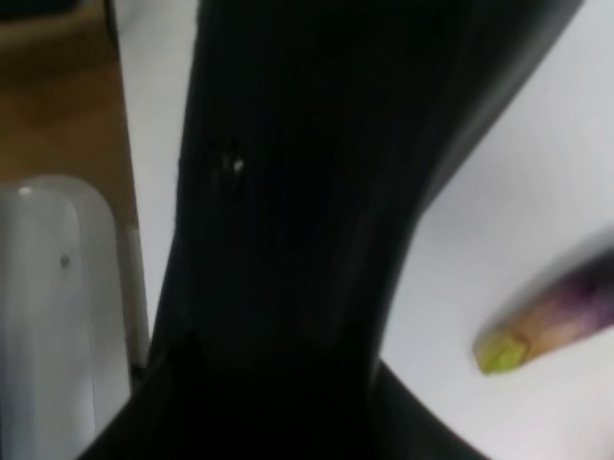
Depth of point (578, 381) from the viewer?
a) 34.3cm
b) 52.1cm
a
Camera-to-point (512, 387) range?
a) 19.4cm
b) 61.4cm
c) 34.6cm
c
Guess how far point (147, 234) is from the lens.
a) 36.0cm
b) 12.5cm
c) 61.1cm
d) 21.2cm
a
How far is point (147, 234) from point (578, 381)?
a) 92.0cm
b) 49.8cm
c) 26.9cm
c
